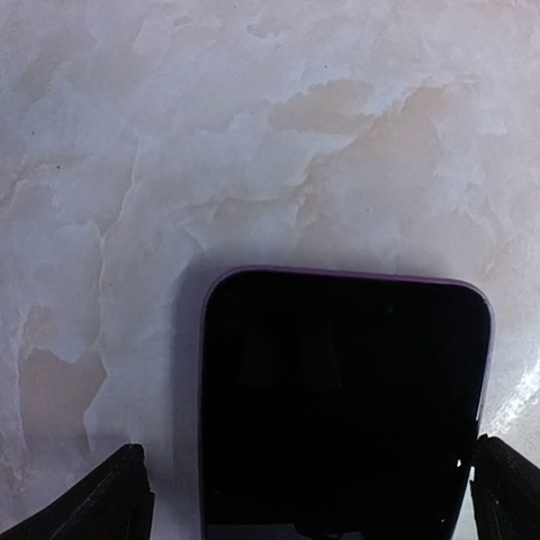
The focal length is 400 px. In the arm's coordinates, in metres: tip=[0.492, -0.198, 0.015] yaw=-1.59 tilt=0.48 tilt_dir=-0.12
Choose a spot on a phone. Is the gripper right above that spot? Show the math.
Phone: pixel (342, 379)
Going straight down, the gripper lands at: (309, 467)
Error right in the picture ≈ 0.008 m
Error up in the picture ≈ 0.025 m
Picture right, in the arm's axes = (cos(yaw), sin(yaw)) = (cos(-1.59), sin(-1.59)) = (-0.019, -1.000)
Picture up, in the arm's axes = (-sin(yaw), cos(yaw)) = (1.000, -0.019)
Move = error right × picture right + error up × picture up = 0.008 × (-0.019, -1.000) + 0.025 × (1.000, -0.019) = (0.025, -0.008) m
Target = tip + move = (0.492, -0.198) + (0.025, -0.008) = (0.517, -0.206) m
Length of the move = √(0.025² + (-0.008)²) = 0.026 m
Lined up (within 0.02 m)? 0.026 ≥ 0.02, so no
